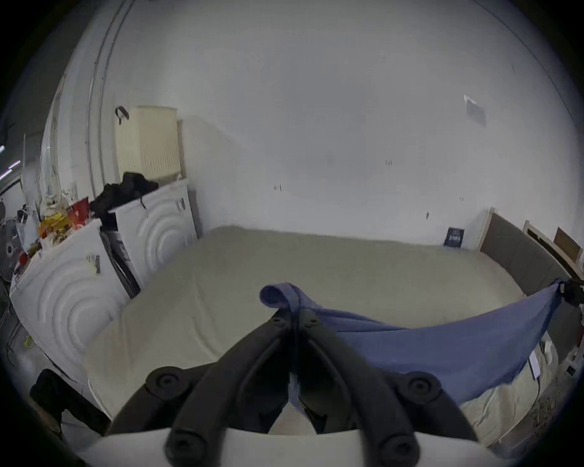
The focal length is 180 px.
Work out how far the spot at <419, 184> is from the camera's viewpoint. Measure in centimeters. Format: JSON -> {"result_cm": 87.7}
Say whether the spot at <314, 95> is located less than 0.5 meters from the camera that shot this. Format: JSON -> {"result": false}
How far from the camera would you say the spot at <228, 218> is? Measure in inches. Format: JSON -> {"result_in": 47.7}
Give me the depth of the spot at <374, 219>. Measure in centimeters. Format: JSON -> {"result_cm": 102.5}
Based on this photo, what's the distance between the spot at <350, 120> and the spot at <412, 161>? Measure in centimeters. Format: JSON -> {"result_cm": 43.2}
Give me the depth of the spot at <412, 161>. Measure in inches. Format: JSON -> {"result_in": 32.8}
